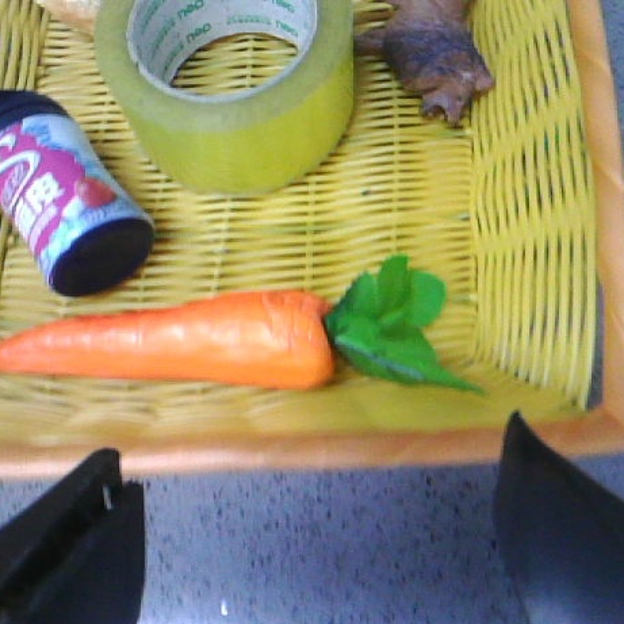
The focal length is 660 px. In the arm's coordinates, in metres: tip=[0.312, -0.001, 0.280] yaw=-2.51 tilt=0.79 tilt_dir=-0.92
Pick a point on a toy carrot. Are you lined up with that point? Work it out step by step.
Toy carrot: at (164, 340)
Spot straight below the gripper: (328, 561)
Error right in the image ~ -0.060 m
Error up in the image ~ 0.076 m
Image right, in the arm's axes = (cos(yaw), sin(yaw)) = (cos(-2.51), sin(-2.51)) = (-0.807, -0.590)
Image up, in the arm's axes = (-sin(yaw), cos(yaw)) = (0.590, -0.807)
Move = error right * image right + error up * image up = -0.060 * (-0.807, -0.590) + 0.076 * (0.590, -0.807) = (0.093, -0.026) m
Target = tip + move = (0.312, -0.001) + (0.093, -0.026) = (0.405, -0.027) m
Length of the move = sqrt(0.093**2 + (-0.026)**2) = 0.097 m
Lined up (within 0.02 m)? 0.097 >= 0.02, so no
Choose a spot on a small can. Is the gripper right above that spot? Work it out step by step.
Small can: at (56, 188)
Spot straight below the gripper: (328, 561)
Error right in the image ~ -0.102 m
Error up in the image ~ 0.133 m
Image right, in the arm's axes = (cos(yaw), sin(yaw)) = (cos(-2.51), sin(-2.51)) = (-0.807, -0.590)
Image up, in the arm's axes = (-sin(yaw), cos(yaw)) = (0.590, -0.807)
Move = error right * image right + error up * image up = -0.102 * (-0.807, -0.590) + 0.133 * (0.590, -0.807) = (0.161, -0.047) m
Target = tip + move = (0.312, -0.001) + (0.161, -0.047) = (0.473, -0.048) m
Length of the move = sqrt(0.161**2 + (-0.047)**2) = 0.168 m
Lined up (within 0.02 m)? 0.168 >= 0.02, so no
